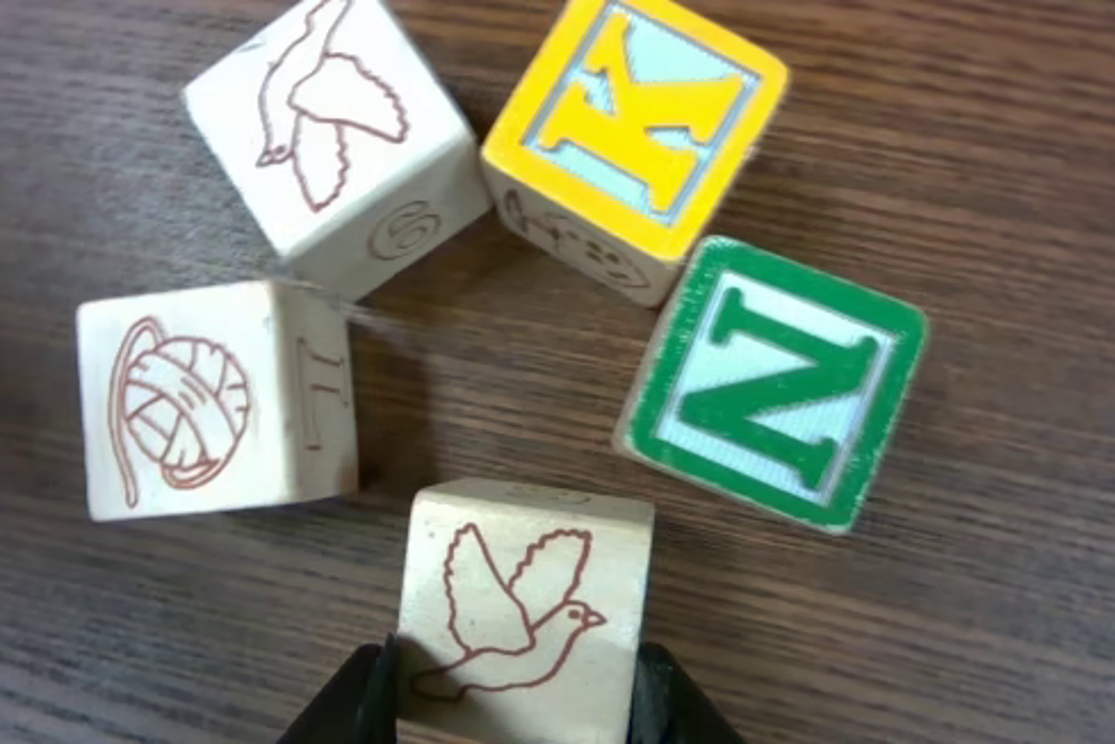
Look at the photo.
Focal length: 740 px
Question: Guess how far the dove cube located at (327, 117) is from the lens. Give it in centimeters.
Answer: The depth is 9.7 centimeters.

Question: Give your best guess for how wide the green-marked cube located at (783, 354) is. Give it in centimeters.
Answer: 3.0 centimeters, roughly.

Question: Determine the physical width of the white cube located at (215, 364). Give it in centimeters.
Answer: 3.8 centimeters, roughly.

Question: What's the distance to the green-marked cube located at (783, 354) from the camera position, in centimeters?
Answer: Roughly 9.0 centimeters.

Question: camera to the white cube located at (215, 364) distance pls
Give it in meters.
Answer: Its depth is about 0.097 meters.

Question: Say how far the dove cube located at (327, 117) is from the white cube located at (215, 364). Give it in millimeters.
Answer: My estimate is 36 millimeters.

